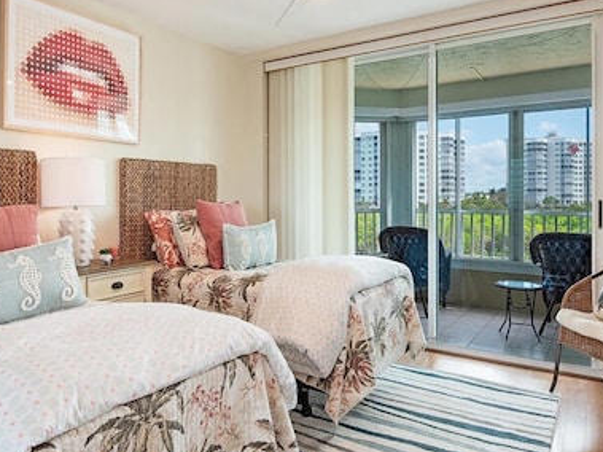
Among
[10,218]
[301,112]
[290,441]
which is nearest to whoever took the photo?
[290,441]

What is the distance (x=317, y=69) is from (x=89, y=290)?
2.78m

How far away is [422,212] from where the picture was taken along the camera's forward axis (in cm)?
409

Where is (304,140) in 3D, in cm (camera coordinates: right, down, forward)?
(3, -81, 459)

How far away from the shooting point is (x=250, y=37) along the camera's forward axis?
4220mm

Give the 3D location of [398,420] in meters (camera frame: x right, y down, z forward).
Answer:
(0.54, 1.08, 2.83)

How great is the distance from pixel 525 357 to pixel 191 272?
255cm

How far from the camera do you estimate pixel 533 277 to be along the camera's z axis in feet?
13.0

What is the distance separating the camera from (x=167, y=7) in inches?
137

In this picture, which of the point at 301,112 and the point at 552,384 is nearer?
the point at 552,384

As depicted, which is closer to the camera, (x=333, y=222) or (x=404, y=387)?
(x=404, y=387)

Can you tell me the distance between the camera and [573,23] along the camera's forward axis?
335 centimetres

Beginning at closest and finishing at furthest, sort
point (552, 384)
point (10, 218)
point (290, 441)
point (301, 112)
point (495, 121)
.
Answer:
point (290, 441) → point (10, 218) → point (552, 384) → point (495, 121) → point (301, 112)

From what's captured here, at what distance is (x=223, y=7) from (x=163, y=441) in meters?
2.99

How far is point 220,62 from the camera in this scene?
179 inches

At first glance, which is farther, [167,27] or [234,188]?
[234,188]

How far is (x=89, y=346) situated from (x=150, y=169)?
2465 mm

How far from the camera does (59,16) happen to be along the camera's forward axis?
3.07m

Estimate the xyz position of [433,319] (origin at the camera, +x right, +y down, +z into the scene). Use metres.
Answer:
(1.09, 0.75, 4.10)

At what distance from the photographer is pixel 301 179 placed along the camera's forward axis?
4610mm

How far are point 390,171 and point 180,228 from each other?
6.21 ft

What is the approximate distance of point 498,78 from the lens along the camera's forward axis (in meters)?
3.87

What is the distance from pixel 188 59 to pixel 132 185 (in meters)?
1.28
